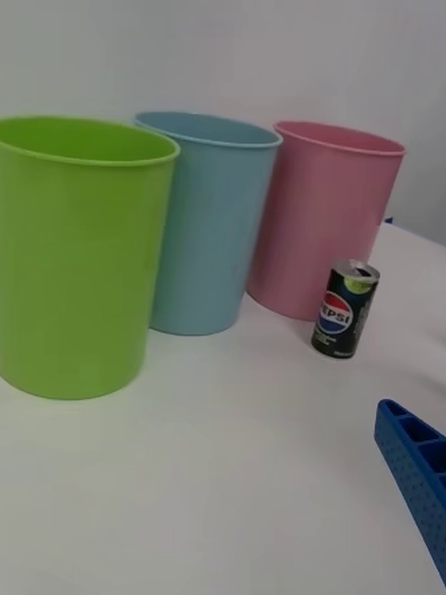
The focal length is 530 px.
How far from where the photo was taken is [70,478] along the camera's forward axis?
1.248 ft

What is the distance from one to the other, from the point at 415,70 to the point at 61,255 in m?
0.803

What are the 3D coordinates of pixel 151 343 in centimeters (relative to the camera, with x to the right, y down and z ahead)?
(-7.6, 4.7, 55.2)

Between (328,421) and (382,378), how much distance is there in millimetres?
105

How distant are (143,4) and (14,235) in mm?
311

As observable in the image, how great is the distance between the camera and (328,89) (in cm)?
79.0

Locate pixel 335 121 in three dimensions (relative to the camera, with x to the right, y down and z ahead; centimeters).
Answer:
(17.7, -27.9, 83.5)

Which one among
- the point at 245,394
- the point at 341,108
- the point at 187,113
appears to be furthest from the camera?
the point at 341,108

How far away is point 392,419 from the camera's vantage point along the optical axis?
5.68 inches

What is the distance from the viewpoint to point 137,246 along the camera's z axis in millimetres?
413

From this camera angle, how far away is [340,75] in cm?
79.5

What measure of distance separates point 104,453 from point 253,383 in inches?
6.63

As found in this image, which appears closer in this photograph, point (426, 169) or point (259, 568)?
point (259, 568)

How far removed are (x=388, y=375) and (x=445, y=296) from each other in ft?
0.892

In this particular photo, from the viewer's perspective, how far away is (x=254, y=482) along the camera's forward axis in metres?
0.407

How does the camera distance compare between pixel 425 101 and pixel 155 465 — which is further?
pixel 425 101

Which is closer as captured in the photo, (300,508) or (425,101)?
(300,508)

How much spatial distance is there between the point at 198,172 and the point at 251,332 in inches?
8.08

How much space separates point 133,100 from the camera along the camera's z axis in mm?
584

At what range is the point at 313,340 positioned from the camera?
595mm

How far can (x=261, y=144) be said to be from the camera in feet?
1.696

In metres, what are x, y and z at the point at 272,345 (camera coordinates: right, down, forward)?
(0.053, 0.052, 0.587)

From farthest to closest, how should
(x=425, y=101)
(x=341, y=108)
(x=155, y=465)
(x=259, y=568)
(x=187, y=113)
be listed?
(x=425, y=101), (x=341, y=108), (x=187, y=113), (x=155, y=465), (x=259, y=568)
